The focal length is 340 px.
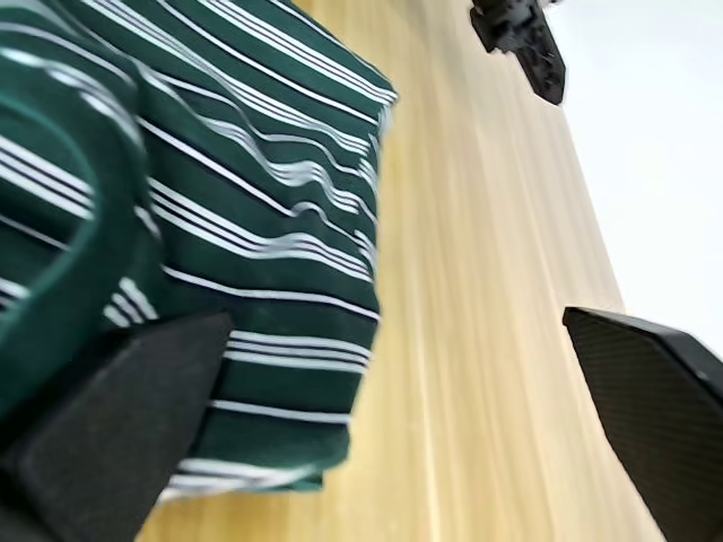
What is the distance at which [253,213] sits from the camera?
123 millimetres

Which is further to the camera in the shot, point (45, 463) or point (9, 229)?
point (9, 229)

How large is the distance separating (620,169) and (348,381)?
74.6 cm

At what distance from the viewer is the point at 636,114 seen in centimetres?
62.7

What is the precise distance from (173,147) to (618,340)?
134mm

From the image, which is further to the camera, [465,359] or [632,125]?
[632,125]

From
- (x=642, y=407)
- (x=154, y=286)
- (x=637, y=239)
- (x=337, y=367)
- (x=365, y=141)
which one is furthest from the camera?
(x=637, y=239)

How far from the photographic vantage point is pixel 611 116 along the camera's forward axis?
25.74 inches

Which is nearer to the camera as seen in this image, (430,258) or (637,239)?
(430,258)

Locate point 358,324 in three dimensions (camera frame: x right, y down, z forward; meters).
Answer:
(-0.004, 0.015, 0.145)

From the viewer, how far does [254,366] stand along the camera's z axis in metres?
0.119

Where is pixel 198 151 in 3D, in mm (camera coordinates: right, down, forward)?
(-56, -45, 112)

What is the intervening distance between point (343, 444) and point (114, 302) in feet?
0.303

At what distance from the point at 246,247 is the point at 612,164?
769 millimetres

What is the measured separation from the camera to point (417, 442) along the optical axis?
186 millimetres

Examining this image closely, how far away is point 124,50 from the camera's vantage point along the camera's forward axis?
0.122 m

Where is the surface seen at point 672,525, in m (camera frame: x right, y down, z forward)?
(0.059, 0.046, 0.065)

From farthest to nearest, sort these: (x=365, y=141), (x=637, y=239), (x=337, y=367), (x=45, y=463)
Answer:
(x=637, y=239) > (x=365, y=141) > (x=337, y=367) > (x=45, y=463)

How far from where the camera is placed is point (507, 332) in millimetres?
293

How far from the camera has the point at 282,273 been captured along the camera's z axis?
127mm

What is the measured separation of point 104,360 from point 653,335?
101 mm

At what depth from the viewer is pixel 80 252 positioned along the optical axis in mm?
81

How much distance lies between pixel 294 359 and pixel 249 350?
0.056 feet
